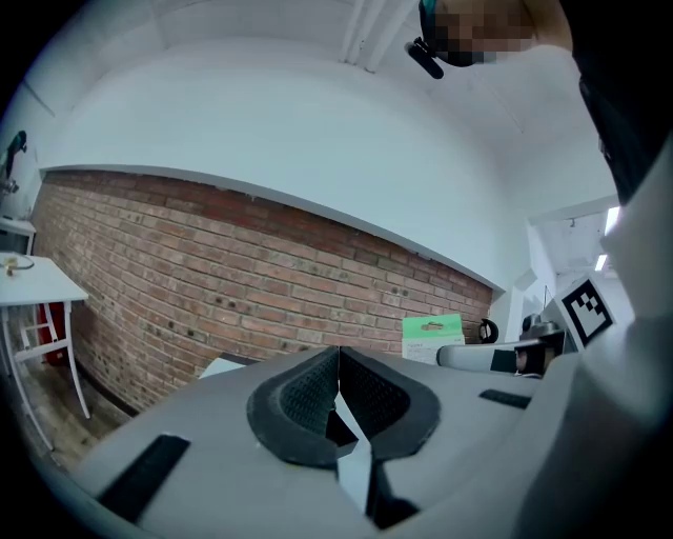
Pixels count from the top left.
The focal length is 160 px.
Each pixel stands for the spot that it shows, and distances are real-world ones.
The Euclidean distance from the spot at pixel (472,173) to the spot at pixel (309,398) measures 161.1 centimeters.
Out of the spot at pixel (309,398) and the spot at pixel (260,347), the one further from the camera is the spot at pixel (260,347).
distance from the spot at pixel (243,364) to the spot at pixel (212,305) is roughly 26.4 centimeters
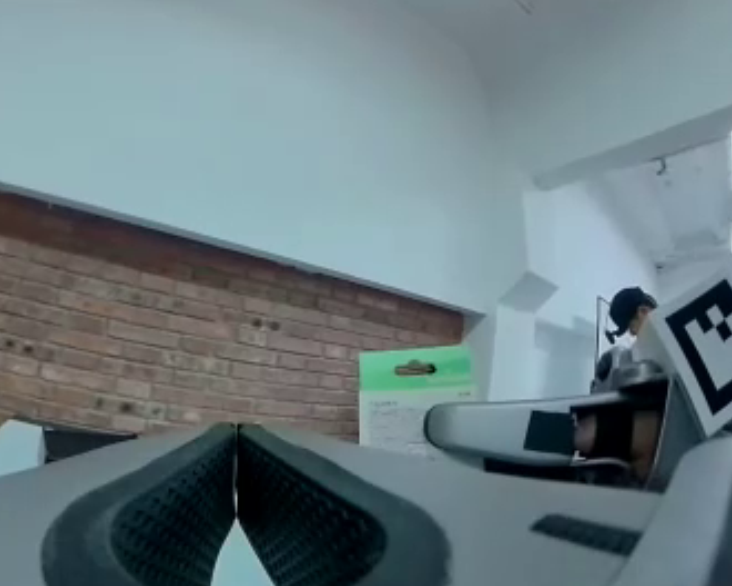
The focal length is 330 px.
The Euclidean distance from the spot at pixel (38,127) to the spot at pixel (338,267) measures 106.8 centimeters.
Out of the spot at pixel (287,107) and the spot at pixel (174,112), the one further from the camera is the spot at pixel (287,107).
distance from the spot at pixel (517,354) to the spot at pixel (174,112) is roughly 196.6 centimeters
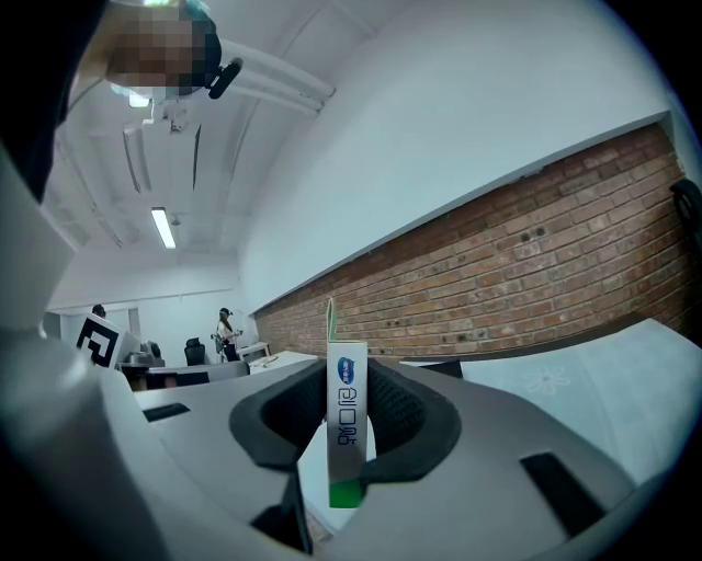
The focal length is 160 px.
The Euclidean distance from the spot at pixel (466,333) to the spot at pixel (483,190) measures 61.9 centimeters.
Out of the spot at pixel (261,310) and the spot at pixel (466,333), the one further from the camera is the spot at pixel (261,310).
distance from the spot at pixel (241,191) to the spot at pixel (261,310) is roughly 205.1 centimeters
